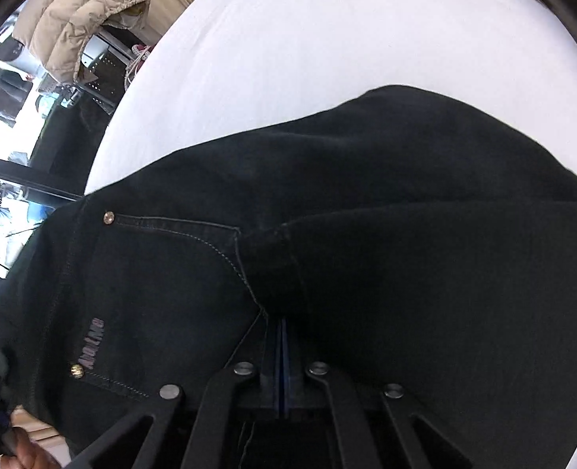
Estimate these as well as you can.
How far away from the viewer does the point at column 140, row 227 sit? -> approx. 163 mm
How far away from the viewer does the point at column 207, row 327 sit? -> approx. 132 mm
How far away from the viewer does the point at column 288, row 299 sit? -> approx. 120 mm
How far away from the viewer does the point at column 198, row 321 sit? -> approx. 134 mm
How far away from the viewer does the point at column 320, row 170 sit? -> approx. 139 mm
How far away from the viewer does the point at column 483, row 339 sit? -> approx. 95 mm
